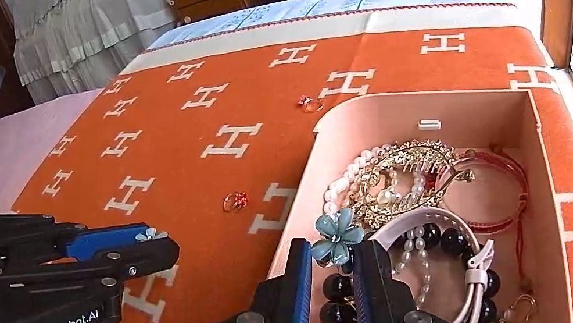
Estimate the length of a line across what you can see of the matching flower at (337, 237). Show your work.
Actual size ≈ 1.5 cm
Edges: (322, 237), (364, 237)
Size in pixels = 364 - 322 = 42 px
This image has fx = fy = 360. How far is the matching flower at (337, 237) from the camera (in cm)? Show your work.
Depth = focal length · actual size / size in pixels = 360 · 1.5 / 42 = 12.9 cm
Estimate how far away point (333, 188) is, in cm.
21.7
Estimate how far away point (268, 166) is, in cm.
27.7
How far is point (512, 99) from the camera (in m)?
0.197
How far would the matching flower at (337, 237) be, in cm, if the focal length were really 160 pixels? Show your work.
Depth = focal length · actual size / size in pixels = 160 · 1.5 / 42 = 5.7 cm
